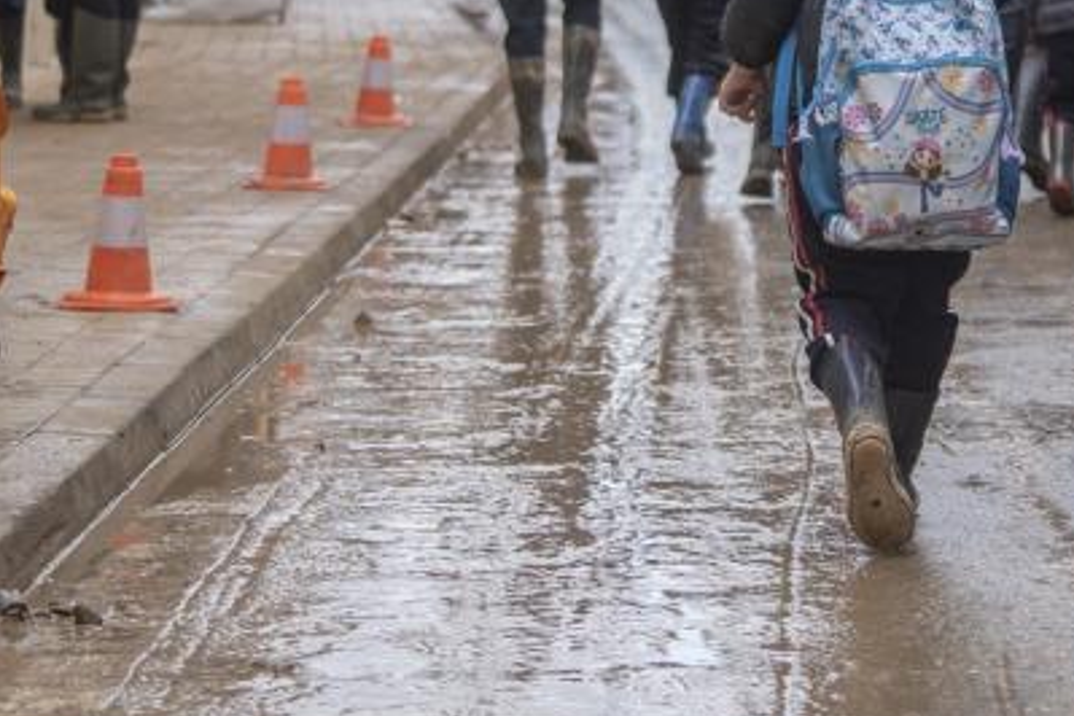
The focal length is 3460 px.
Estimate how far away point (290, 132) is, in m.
11.21
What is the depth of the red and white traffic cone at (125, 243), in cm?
821.9
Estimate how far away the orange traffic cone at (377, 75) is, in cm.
1404.7
